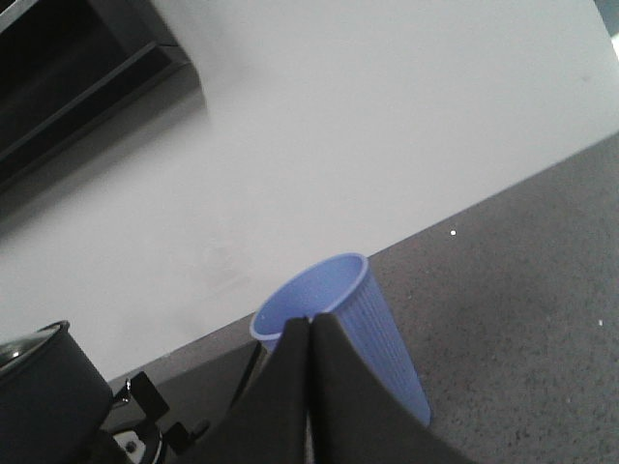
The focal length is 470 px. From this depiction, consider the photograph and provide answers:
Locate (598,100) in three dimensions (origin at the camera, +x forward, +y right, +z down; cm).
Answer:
(53.5, 31.9, -13.6)

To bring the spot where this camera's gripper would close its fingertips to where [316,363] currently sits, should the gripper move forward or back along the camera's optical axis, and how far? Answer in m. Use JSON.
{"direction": "back", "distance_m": 0.028}

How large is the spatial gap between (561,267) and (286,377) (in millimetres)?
335

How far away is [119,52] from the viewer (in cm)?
51.9

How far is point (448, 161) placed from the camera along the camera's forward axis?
0.568 meters

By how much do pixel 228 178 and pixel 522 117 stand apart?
1.169 ft

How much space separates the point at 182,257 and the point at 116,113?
0.656ft

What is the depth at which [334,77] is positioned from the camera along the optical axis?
549 mm

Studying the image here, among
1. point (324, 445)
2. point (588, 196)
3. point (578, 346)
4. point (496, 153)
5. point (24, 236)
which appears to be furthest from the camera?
point (24, 236)

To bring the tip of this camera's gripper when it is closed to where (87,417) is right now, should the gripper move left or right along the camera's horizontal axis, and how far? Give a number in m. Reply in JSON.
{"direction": "left", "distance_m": 0.177}

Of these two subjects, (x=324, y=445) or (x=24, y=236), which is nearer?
(x=324, y=445)

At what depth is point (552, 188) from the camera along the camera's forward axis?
47.5 centimetres

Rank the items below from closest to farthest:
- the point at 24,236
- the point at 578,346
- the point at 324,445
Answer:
the point at 324,445 < the point at 578,346 < the point at 24,236

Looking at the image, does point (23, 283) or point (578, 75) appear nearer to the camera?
point (578, 75)

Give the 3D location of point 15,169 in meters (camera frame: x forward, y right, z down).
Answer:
(0.561, -0.349, -0.061)

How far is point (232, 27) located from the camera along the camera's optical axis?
0.539 meters

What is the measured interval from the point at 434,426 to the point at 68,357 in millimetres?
288

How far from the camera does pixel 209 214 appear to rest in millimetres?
614

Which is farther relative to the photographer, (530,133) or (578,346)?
(530,133)

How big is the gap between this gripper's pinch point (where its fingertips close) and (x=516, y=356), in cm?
22.9

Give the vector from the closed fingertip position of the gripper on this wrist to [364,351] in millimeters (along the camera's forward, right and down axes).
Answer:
(137, 27, 38)

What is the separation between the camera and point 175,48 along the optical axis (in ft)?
1.727

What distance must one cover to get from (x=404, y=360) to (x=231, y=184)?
0.380 m

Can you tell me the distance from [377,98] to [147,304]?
0.416 metres

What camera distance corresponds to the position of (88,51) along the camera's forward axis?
0.521 m

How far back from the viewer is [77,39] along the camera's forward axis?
1.706ft

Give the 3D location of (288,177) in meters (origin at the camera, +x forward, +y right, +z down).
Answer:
(0.590, -0.031, -0.055)
